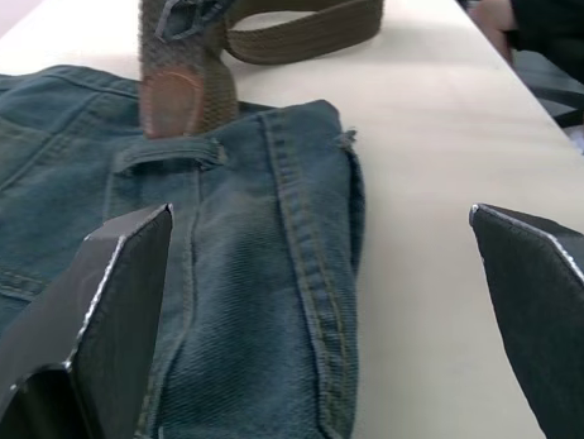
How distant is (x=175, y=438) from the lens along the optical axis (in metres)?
0.125

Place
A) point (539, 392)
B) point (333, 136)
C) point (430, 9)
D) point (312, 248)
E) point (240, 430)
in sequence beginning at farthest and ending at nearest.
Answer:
point (430, 9)
point (333, 136)
point (312, 248)
point (240, 430)
point (539, 392)

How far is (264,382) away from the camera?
5.49 inches

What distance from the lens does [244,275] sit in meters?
0.167

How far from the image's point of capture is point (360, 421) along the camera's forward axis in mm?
150

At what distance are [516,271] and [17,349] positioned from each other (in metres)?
0.075

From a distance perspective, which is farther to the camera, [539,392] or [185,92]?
[185,92]

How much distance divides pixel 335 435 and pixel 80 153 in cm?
18.1

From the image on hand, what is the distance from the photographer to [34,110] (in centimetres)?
26.2

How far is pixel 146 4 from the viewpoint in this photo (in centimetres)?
24.1

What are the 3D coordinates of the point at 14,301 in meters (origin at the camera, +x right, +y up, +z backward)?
(-0.095, -0.028, -0.170)

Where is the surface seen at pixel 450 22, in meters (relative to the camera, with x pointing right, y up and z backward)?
(0.135, 0.168, -0.418)

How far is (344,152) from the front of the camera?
0.238 metres

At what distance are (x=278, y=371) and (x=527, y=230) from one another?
0.277 ft

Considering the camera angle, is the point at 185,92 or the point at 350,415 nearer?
the point at 350,415

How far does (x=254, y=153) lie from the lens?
0.751ft

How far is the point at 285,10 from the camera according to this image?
1.400 feet

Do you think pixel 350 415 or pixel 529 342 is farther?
pixel 350 415

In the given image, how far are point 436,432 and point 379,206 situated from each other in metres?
0.105

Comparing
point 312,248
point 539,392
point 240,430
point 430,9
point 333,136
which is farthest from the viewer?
point 430,9

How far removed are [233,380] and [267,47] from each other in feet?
0.857

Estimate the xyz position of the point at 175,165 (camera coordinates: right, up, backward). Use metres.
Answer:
(-0.053, 0.025, -0.226)
